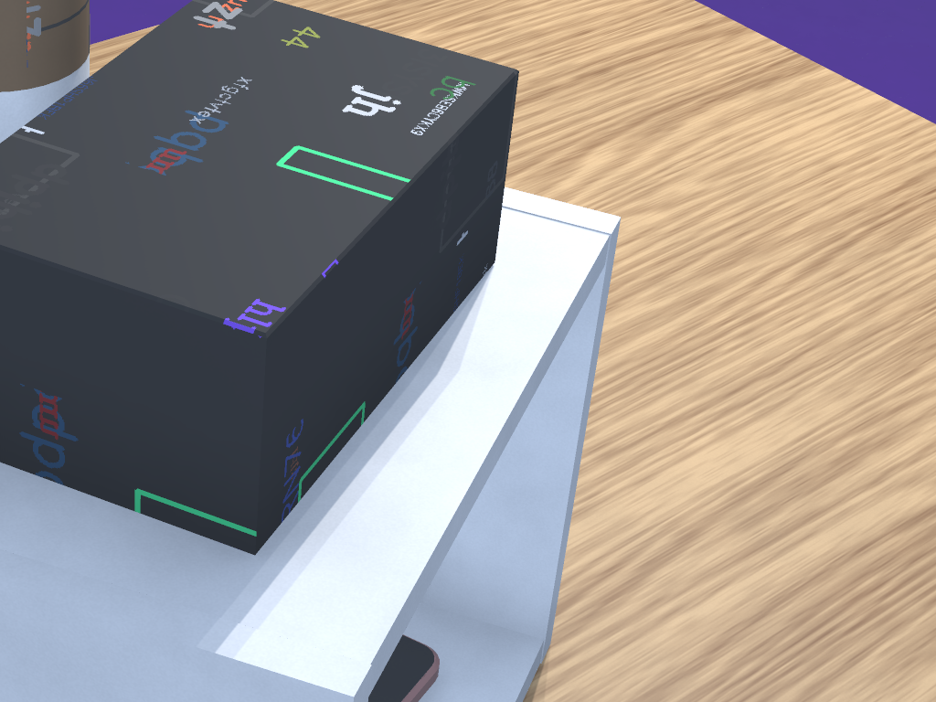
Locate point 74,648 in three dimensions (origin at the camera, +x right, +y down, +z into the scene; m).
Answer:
(-0.096, 0.072, 0.507)

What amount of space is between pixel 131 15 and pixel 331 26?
268.0 cm

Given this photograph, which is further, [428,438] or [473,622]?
[473,622]

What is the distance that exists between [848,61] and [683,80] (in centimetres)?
224.3

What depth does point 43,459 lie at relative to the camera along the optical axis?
53.4 centimetres

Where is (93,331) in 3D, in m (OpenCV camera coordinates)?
(-0.090, -0.005, 0.504)

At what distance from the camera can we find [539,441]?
0.72 m

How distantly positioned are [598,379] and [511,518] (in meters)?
0.20

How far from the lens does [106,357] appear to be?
1.664 feet

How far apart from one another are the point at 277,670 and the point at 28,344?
10.3 cm

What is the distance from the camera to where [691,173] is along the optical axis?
1.08m

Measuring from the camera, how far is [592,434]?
2.923ft

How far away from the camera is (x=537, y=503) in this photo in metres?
0.73

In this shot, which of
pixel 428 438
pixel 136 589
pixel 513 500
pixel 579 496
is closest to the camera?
pixel 136 589

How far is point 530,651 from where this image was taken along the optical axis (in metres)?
0.76

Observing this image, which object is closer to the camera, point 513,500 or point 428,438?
point 428,438

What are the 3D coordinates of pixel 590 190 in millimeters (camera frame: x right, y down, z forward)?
(62, -81, 1060)

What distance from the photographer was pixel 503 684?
0.74m

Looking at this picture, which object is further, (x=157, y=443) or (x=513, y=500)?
(x=513, y=500)

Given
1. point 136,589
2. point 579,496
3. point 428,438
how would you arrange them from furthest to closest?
point 579,496 > point 428,438 > point 136,589

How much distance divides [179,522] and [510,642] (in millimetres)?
260

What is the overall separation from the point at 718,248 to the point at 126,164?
53.1 cm

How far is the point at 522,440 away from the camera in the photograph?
0.72m
